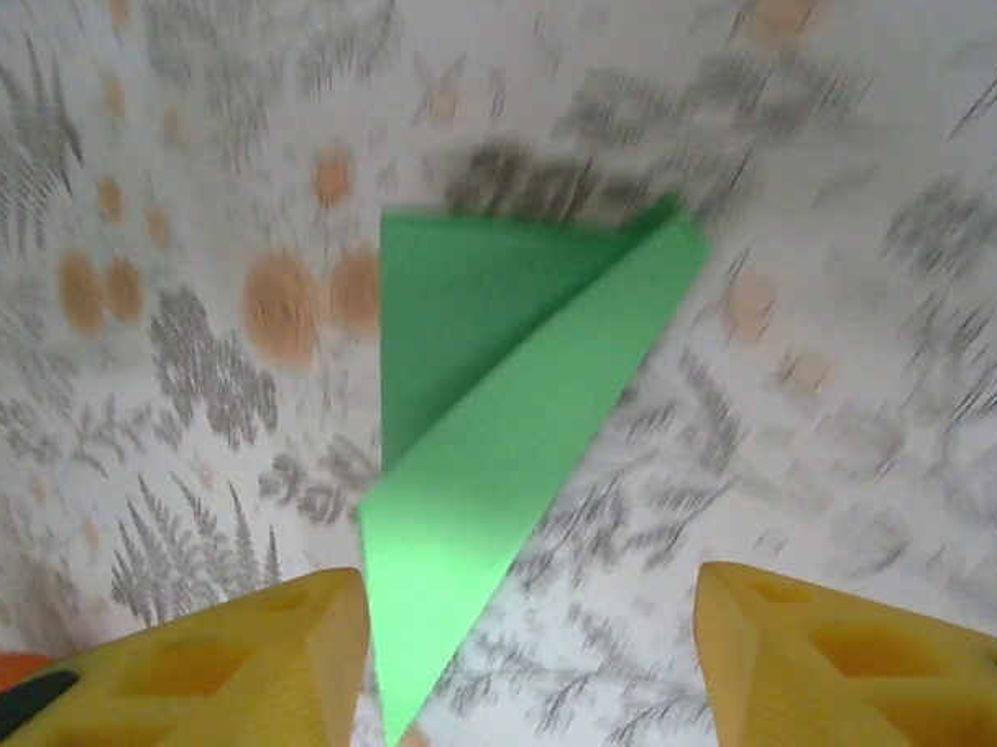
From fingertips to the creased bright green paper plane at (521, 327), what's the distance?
roughly 0.08m
